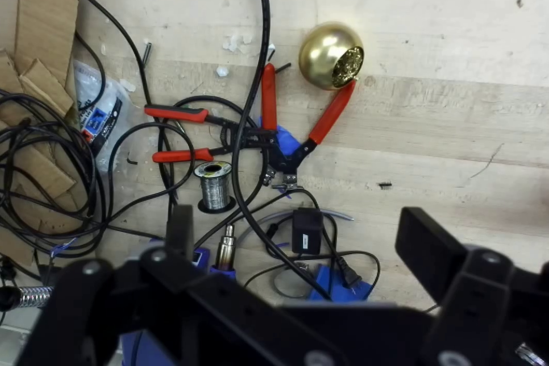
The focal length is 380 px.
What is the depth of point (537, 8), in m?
0.377
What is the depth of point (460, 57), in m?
0.410
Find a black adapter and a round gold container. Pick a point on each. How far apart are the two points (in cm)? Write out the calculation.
Black adapter: pixel (307, 216), depth ≈ 49.4 cm
Round gold container: pixel (332, 46), depth ≈ 37.4 cm
Gap across the image ≈ 17.9 cm
Depth gap = 49.4 - 37.4 = 12.0 cm
Straight-line distance = √(gap across the image² + depth gap²) = √(17.9² + 12.0²) = 21.6 cm
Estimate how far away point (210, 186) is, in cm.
49.9
